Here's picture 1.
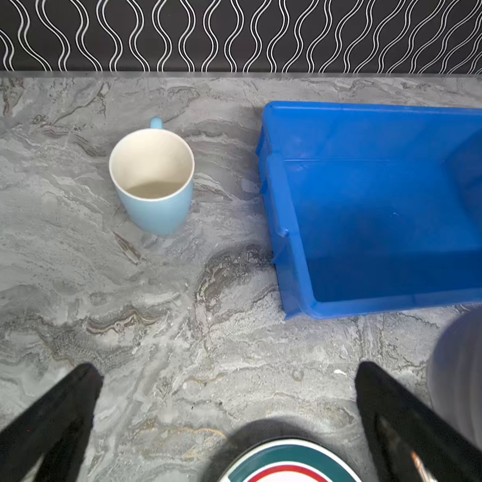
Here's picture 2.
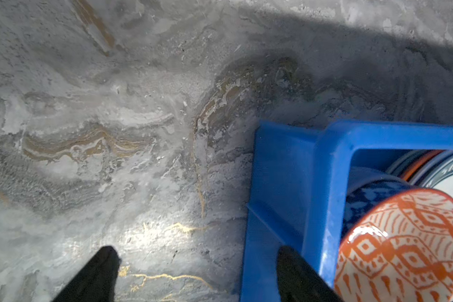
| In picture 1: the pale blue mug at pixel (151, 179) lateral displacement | left: 9.1 centimetres |
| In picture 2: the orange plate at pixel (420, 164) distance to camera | 21.1 centimetres |
